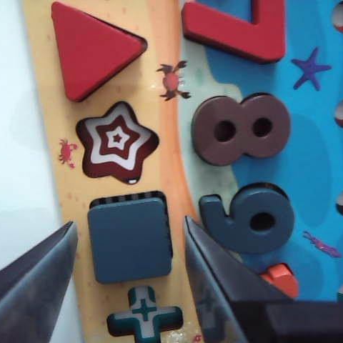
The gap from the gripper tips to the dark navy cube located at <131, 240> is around 0.005 metres.
